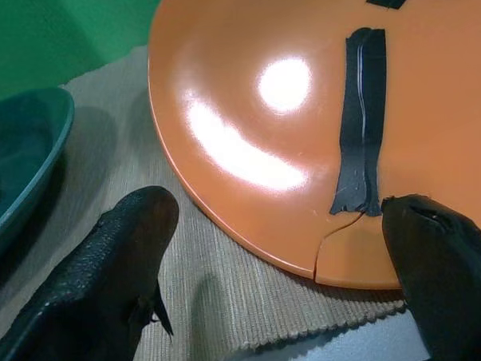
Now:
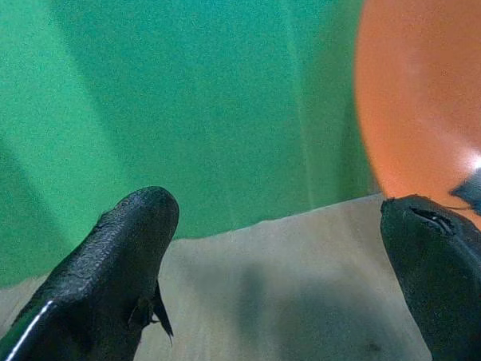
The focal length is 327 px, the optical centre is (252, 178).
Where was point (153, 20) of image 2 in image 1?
out of view
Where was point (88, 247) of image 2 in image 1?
on the gripper
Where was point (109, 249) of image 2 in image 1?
on the gripper
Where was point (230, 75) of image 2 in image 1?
out of view
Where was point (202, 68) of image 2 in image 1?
out of view
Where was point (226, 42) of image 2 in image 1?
out of view
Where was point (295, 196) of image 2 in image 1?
out of view
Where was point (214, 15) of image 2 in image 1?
out of view
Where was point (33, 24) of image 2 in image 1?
out of view
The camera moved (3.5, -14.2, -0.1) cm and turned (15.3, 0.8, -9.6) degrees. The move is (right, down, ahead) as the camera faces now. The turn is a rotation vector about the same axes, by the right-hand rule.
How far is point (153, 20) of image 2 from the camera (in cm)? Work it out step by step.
Same point in image 1: out of view, so can't triangulate
Estimated depth ≈ 26.8 cm
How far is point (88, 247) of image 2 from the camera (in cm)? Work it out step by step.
Same point in image 1: it moves with the camera, so can't triangulate
Estimated depth ≈ 6.7 cm
